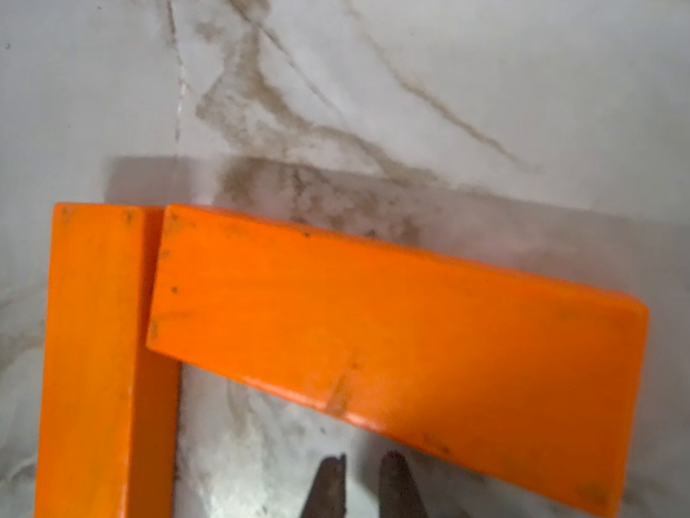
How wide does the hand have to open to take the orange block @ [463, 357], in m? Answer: 0.029 m
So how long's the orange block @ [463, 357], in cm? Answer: 8.7 cm
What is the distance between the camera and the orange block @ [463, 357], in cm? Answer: 8.1 cm
